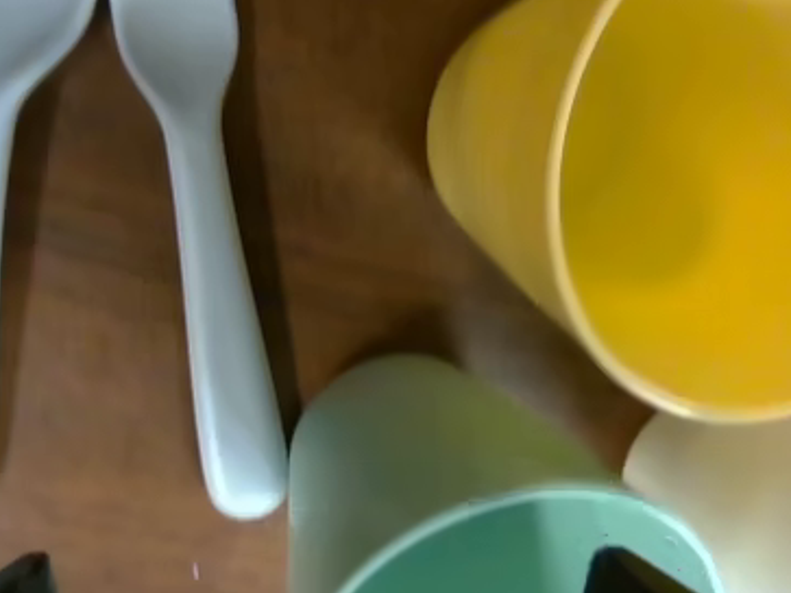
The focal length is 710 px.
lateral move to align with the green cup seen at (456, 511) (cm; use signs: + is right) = +1.9
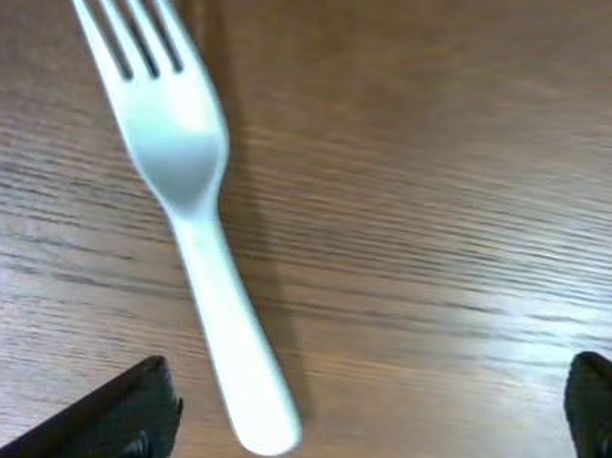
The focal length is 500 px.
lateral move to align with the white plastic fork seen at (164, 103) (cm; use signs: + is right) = -5.1
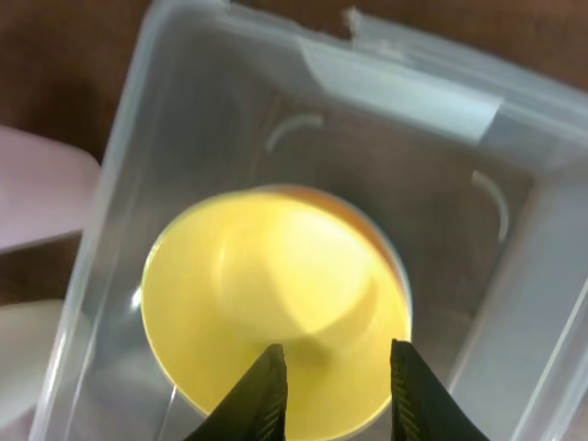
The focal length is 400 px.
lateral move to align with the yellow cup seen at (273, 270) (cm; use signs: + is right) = -2.9
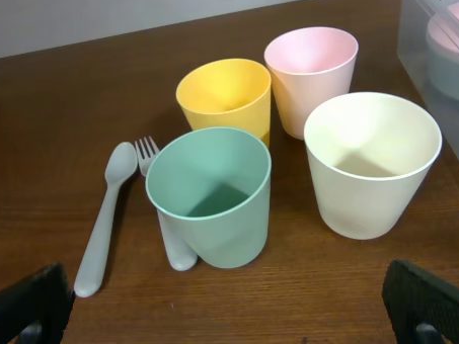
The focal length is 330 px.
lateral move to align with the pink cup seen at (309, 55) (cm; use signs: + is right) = +7.4
